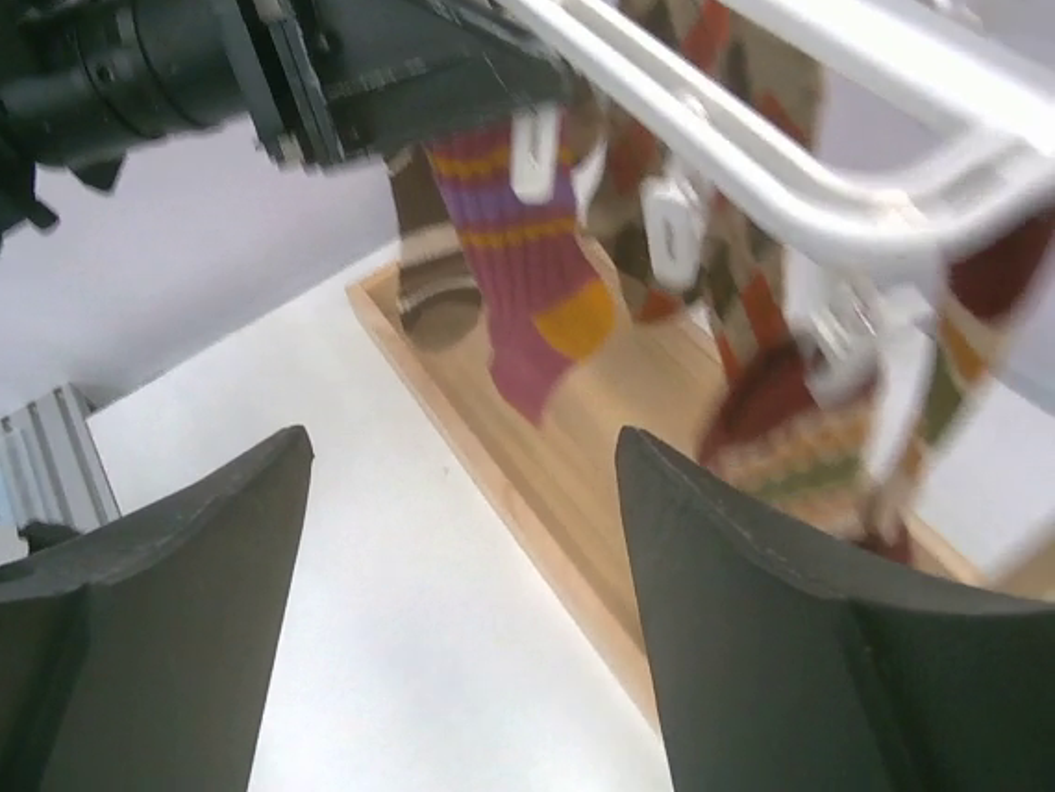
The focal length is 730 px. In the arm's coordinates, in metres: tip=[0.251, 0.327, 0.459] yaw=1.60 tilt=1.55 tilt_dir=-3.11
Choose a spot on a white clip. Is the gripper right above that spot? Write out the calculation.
White clip: pixel (539, 126)
Going straight down, the gripper lands at: (566, 773)
Offset right in the image ≈ 0.021 m (measured in the arm's xy plane; from this camera angle, the point appears left of the landing spot)
Offset up in the image ≈ 0.115 m
Image right, in the arm's axes = (cos(yaw), sin(yaw)) = (cos(1.60), sin(1.60)) = (-0.029, 1.000)
Image up, in the arm's axes = (-sin(yaw), cos(yaw)) = (-1.000, -0.029)
Move = offset right × image right + offset up × image up = 0.021 × (-0.029, 1.000) + 0.115 × (-1.000, -0.029) = (-0.116, 0.018) m
New position = tip + move = (0.251, 0.327) + (-0.116, 0.018) = (0.135, 0.345) m
Distance to move = √((-0.116)² + 0.018²) = 0.117 m
Lined up (within 0.02 m)? 0.117 ≥ 0.02, so no
